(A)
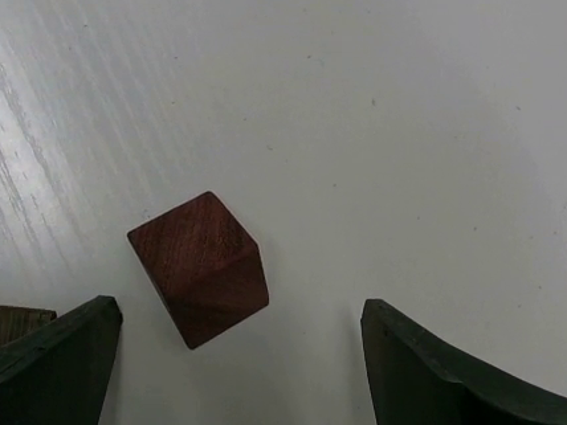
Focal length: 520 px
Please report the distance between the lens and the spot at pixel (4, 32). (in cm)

approximately 14.7 cm

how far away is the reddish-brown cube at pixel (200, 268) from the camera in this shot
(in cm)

approximately 14.5 cm

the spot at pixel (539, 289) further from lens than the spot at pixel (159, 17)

yep

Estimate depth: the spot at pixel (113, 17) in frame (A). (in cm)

approximately 15.8 cm

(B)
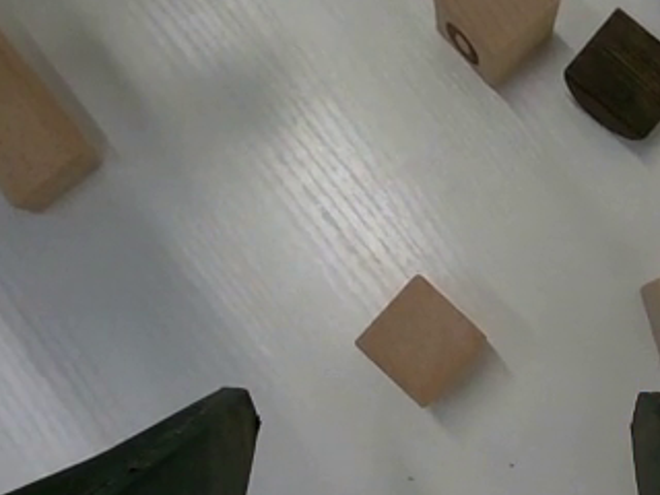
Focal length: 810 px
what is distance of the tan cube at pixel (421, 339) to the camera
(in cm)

approximately 24.9 cm

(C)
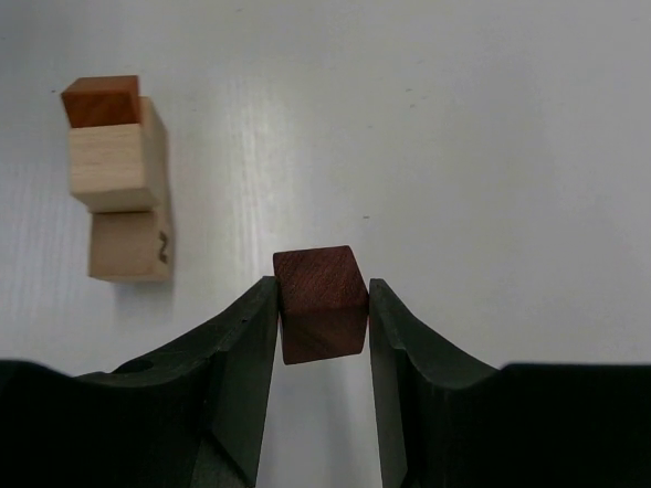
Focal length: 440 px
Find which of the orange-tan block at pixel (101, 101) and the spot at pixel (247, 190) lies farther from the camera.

the spot at pixel (247, 190)

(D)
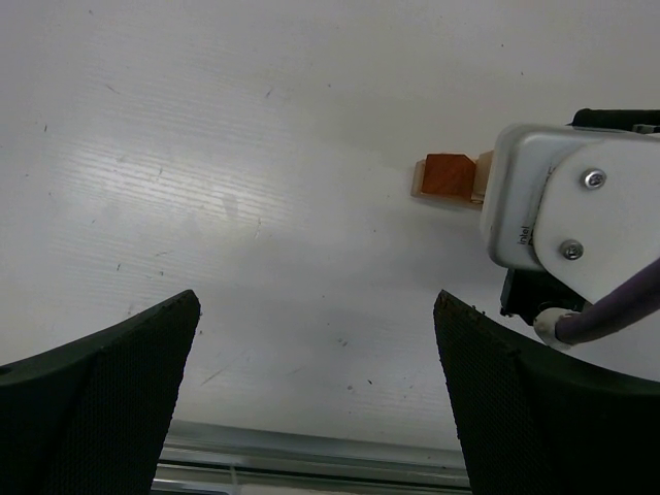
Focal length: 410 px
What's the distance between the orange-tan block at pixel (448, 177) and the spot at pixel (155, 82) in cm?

approximately 23.1 cm

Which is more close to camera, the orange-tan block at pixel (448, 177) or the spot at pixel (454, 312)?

the spot at pixel (454, 312)

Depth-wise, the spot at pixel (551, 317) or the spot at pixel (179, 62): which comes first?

the spot at pixel (551, 317)

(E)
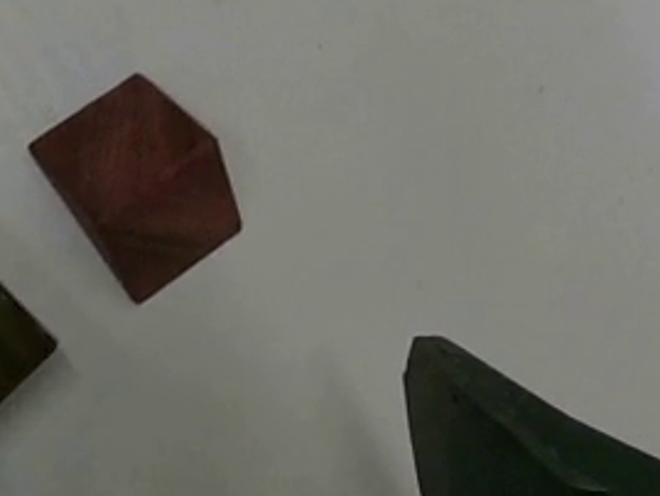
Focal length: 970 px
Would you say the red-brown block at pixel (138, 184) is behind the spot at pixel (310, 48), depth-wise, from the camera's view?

nope

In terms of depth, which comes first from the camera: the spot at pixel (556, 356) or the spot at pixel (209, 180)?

the spot at pixel (209, 180)

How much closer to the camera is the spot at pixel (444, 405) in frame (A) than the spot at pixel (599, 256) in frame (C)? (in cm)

20.5 cm

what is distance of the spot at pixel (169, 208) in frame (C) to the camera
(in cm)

approximately 25.5 cm

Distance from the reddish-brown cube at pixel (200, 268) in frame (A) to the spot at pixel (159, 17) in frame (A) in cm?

approximately 7.9 cm

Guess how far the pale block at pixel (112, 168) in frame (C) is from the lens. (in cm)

approximately 18.2 cm

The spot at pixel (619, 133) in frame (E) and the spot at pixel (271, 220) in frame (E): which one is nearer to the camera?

the spot at pixel (271, 220) in frame (E)

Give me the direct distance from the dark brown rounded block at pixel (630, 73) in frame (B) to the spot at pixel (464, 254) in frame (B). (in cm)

approximately 8.2 cm

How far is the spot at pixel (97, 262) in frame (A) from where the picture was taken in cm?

approximately 14.9 cm

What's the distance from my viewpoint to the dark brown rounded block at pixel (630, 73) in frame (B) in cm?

approximately 26.0 cm

